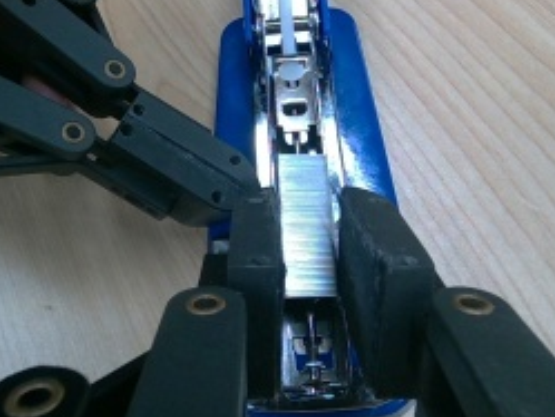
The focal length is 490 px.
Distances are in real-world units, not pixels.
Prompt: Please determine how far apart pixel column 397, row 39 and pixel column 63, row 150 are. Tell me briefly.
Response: Best guess: 13cm.

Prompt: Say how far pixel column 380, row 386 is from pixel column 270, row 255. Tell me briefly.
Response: About 3cm, straight-line.

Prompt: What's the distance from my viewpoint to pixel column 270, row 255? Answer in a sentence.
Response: Its depth is about 7cm.

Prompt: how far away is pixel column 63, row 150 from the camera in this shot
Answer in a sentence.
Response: Pixel column 63, row 150 sits about 11cm away.

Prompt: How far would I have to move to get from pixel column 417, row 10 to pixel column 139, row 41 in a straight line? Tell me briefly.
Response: Somewhere around 11cm.

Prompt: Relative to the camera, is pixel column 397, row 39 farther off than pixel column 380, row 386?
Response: Yes.

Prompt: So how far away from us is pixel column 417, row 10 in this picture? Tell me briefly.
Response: Around 18cm.

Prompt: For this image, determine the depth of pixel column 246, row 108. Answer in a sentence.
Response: The camera is 16cm from pixel column 246, row 108.

